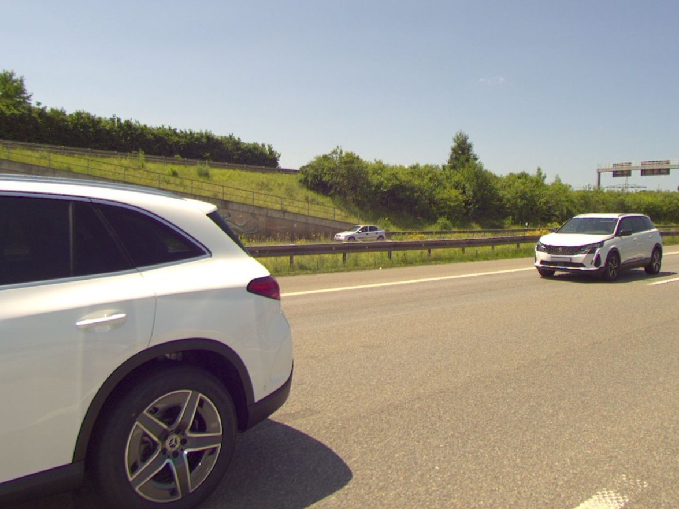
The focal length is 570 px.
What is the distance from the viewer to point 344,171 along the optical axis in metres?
50.1

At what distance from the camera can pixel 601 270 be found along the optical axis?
45.9ft

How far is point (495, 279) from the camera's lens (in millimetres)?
13908

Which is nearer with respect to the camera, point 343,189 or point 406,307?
point 406,307

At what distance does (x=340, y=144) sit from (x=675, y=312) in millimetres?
43919

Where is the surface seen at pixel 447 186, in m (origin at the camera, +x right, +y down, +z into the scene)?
(11.29, -6.86, 60.02)

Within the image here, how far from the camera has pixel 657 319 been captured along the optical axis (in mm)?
8611

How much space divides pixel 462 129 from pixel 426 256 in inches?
1944

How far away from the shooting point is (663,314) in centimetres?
906

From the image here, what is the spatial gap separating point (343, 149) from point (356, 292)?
4121 centimetres

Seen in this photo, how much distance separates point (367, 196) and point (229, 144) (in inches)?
815

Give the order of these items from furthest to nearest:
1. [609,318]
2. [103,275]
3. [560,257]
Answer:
[560,257], [609,318], [103,275]

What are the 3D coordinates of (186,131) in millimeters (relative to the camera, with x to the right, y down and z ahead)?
(-16940, -13150, 62343)

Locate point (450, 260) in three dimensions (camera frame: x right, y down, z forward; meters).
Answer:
(3.69, 0.17, 19.33)

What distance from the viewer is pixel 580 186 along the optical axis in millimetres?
71209

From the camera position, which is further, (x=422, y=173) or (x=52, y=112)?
(x=422, y=173)

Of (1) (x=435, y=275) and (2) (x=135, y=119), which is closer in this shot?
(1) (x=435, y=275)

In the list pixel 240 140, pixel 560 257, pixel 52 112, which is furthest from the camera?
pixel 240 140

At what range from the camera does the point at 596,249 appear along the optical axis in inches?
548

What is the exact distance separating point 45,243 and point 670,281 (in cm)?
1427

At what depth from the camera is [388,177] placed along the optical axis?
5297cm

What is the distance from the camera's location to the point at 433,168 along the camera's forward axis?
60035 millimetres

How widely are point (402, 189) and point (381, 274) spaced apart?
4060 cm
